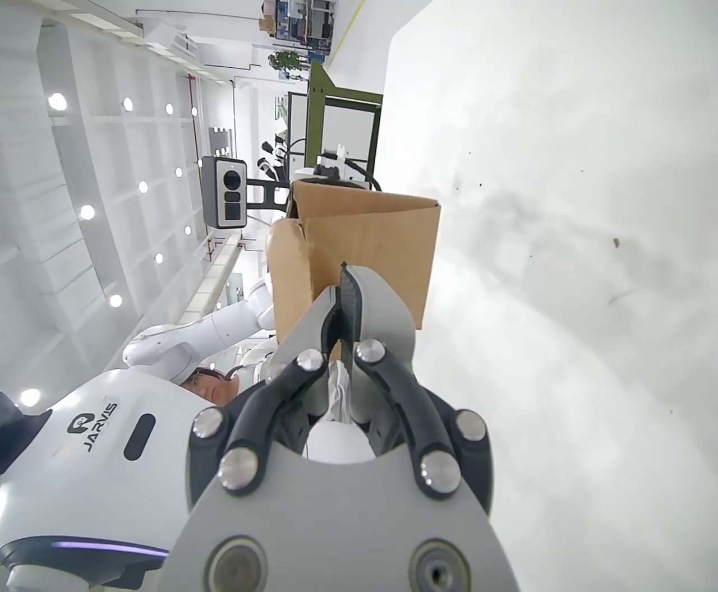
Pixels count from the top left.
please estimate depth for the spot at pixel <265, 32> approximately 323cm
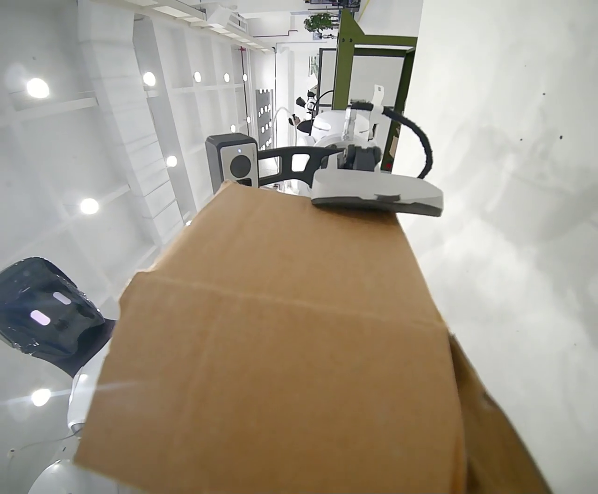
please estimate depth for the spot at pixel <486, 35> approximately 25cm
